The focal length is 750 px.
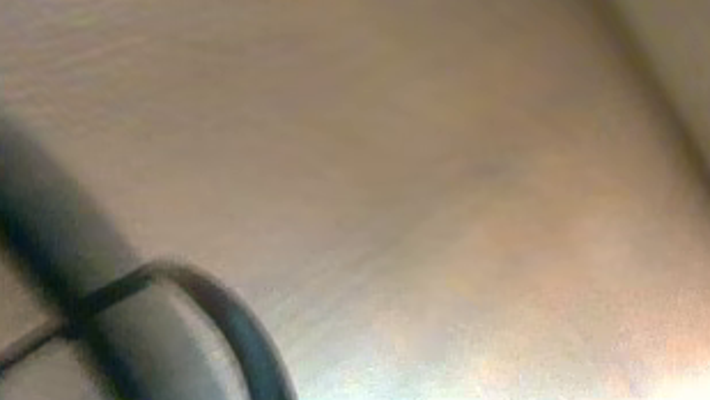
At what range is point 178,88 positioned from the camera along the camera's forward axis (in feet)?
1.205

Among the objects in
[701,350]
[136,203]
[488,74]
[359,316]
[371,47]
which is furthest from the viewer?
[701,350]

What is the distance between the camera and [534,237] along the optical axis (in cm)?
55.1

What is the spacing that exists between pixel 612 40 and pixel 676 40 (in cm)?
11.3

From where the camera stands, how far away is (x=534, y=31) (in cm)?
67.1

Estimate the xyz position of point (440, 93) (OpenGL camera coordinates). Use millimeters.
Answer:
(57, 73, -530)

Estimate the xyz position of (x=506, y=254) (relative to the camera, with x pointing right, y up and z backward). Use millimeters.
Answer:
(102, -38, -517)

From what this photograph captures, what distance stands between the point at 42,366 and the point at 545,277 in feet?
1.223

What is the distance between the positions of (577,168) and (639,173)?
0.401ft

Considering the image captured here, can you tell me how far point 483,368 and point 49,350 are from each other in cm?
27.1

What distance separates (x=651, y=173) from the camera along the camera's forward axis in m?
0.743

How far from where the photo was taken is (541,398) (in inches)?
19.13

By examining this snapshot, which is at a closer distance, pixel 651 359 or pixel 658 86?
pixel 651 359

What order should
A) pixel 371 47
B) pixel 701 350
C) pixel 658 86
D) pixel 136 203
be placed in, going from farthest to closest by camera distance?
pixel 658 86 → pixel 701 350 → pixel 371 47 → pixel 136 203

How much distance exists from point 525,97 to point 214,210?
0.340 metres

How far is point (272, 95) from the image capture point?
1.351 feet

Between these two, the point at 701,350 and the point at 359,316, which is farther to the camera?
the point at 701,350

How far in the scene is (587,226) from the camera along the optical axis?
2.017 feet

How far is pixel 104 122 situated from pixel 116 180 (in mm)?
28

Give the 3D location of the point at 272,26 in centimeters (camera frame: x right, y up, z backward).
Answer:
(-4.8, 9.8, -43.2)

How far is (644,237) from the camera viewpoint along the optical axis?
68.1 centimetres

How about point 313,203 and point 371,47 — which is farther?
point 371,47

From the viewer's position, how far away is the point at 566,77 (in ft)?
2.245
